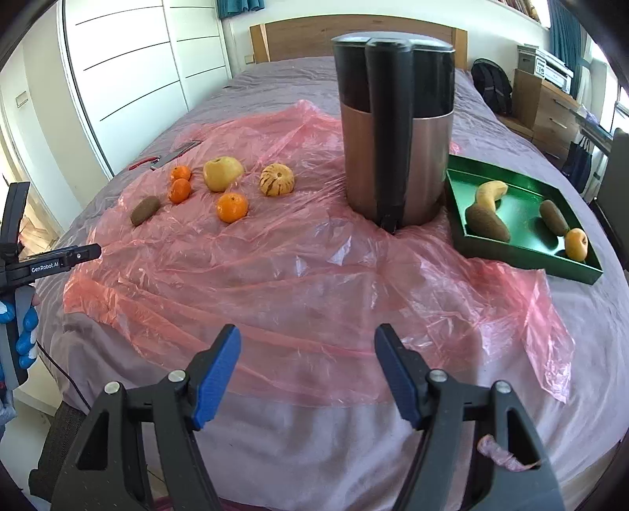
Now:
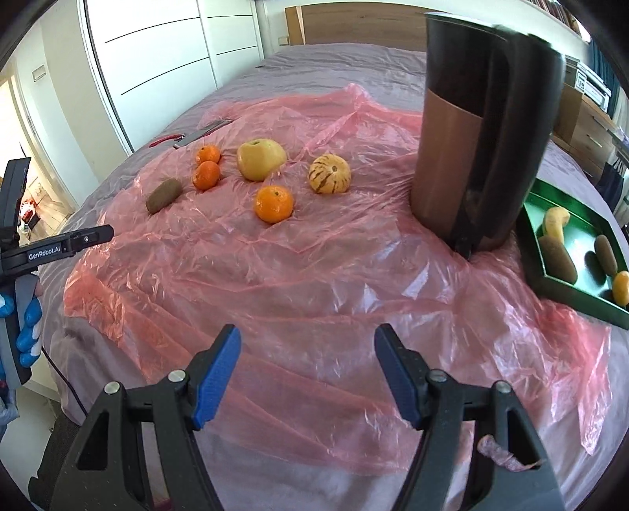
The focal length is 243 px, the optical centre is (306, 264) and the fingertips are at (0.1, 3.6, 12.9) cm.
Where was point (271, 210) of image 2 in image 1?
[229, 212]
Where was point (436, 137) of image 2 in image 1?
[353, 138]
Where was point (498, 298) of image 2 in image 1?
[415, 257]
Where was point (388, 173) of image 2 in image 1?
[328, 173]
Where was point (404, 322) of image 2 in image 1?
[329, 282]
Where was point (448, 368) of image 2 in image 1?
[368, 313]
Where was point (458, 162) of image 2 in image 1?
[368, 155]
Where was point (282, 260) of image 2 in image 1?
[238, 248]
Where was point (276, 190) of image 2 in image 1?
[233, 196]
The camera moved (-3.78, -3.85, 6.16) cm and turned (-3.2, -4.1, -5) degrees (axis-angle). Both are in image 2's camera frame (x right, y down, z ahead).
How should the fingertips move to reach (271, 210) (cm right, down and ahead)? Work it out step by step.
In image 1: (229, 212)
Lens distortion: too large to triangulate
Depth: about 26.3 cm
Right of the camera: about -4.0 cm
Down from the camera: about -6.0 cm
Offset = (right, down, depth) - fingertips = (-4.0, -6.0, 26.3) - (0.1, 3.6, 12.9) = (-4.1, -9.6, 13.4) cm
Between the fingers? no
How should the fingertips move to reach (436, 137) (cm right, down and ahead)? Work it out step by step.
In image 1: (353, 138)
Lens distortion: too large to triangulate
Depth: about 17.7 cm
Right of the camera: about 11.9 cm
Down from the camera: about -11.6 cm
Offset = (right, down, depth) - fingertips = (11.9, -11.6, 17.7) - (0.1, 3.6, 12.9) = (11.8, -15.2, 4.8) cm
Between the fingers? no
